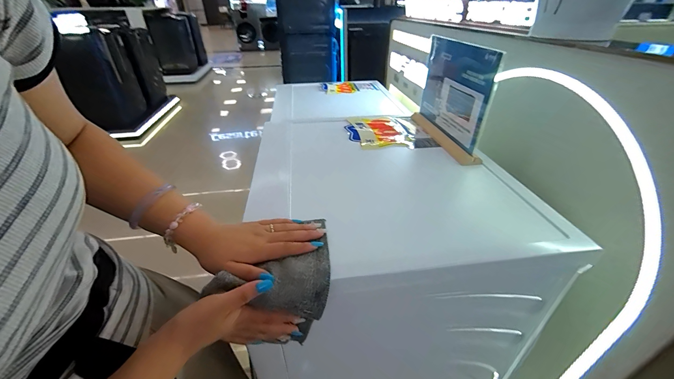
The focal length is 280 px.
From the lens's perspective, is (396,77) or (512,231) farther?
(396,77)

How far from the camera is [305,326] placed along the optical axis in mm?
397

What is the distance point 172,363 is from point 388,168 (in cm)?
57.4

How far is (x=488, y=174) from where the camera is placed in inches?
22.82

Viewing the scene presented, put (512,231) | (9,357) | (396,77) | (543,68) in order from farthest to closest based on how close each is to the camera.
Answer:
(396,77) > (543,68) > (512,231) > (9,357)

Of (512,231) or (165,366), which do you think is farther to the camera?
(512,231)

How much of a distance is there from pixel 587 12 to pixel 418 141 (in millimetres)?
370

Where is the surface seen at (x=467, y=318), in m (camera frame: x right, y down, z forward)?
(0.214, 0.211, 0.464)

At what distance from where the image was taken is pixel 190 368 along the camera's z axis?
50.0cm

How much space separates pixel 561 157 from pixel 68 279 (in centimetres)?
87.1

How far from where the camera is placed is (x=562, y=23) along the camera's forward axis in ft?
1.74

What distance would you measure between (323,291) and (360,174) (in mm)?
428

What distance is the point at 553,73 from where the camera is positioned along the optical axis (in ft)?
1.78

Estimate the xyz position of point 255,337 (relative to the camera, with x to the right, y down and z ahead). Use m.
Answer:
(-0.108, 0.197, 0.377)

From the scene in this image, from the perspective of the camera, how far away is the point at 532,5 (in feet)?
2.02

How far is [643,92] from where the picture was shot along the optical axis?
0.42 metres

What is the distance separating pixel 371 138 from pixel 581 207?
0.52m

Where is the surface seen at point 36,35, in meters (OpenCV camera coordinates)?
(-0.242, -0.124, 0.229)

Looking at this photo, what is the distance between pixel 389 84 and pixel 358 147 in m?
0.86

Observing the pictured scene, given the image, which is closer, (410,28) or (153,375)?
(153,375)

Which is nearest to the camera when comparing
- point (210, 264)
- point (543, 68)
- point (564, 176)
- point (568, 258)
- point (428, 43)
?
point (210, 264)

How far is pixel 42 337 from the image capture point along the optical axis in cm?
22.6

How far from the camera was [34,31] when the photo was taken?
0.744 ft
